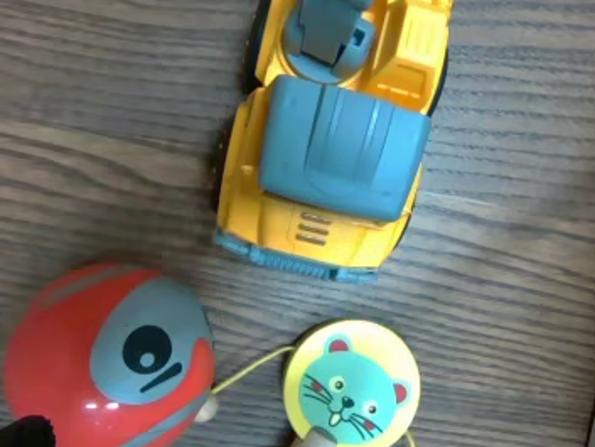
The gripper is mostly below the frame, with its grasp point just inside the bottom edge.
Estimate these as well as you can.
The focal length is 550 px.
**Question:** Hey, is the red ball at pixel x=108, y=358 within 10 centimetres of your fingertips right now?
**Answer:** yes

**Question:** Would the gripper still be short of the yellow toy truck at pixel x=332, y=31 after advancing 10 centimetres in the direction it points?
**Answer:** no

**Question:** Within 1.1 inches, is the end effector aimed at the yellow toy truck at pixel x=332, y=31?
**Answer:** no

